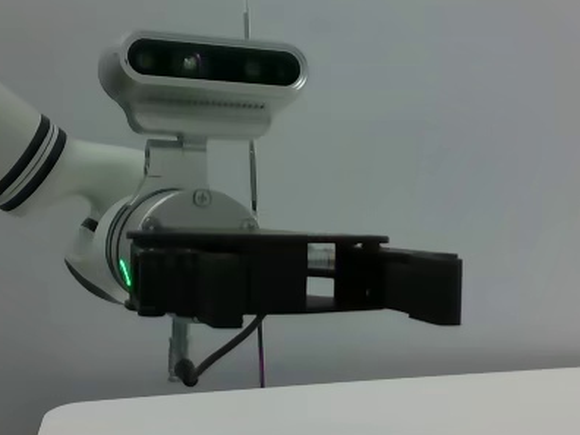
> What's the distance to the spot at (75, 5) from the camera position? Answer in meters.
0.707 m
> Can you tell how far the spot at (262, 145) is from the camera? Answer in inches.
29.5 in
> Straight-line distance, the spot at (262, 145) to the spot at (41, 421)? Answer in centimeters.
28.7 cm
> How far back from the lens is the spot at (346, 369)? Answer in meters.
0.796 m
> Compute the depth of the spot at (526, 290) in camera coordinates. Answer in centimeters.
80.5 cm
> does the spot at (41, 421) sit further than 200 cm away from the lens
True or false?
false
